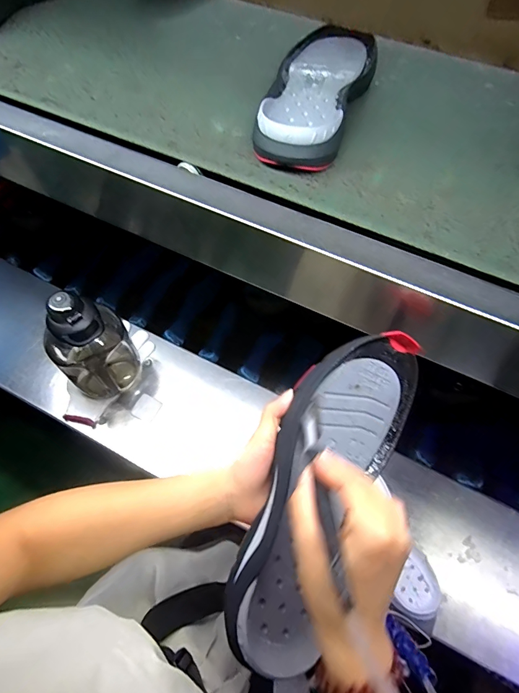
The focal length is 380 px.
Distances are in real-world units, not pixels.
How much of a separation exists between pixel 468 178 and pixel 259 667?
0.493 m

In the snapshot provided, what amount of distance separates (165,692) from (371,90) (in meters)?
0.603

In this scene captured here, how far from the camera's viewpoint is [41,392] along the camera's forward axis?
2.131 feet

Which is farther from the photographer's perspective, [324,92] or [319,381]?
[324,92]

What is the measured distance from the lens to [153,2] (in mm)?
527

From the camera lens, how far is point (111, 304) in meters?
0.786

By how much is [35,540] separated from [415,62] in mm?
670

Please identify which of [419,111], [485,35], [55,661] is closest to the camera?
[485,35]

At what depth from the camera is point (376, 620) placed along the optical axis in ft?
0.755

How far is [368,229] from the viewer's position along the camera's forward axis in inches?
14.87

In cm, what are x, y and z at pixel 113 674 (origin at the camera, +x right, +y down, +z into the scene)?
(-7.8, 17.5, 20.5)

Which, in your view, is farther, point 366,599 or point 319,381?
point 319,381

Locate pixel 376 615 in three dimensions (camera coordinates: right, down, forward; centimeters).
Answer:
(7.0, 16.1, 23.0)

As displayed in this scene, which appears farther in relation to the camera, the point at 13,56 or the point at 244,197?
the point at 13,56

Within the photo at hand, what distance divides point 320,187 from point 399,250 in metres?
0.108

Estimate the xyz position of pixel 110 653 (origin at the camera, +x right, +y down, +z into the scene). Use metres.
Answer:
(-0.085, 0.174, 0.218)

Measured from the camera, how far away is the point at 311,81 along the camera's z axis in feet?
1.491

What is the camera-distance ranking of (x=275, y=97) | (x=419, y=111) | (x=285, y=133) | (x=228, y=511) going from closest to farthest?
(x=228, y=511) < (x=285, y=133) < (x=275, y=97) < (x=419, y=111)

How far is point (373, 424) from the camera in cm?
37.2

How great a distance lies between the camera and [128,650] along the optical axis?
0.225 m

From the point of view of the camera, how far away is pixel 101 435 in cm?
64.7

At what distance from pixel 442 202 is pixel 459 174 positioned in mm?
48
